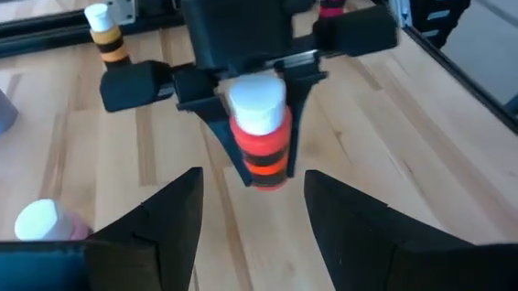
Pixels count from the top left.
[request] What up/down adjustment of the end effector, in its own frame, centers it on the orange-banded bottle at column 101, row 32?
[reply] 0.044 m up
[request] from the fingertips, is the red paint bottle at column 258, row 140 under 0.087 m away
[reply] yes
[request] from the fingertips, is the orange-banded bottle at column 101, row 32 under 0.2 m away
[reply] no
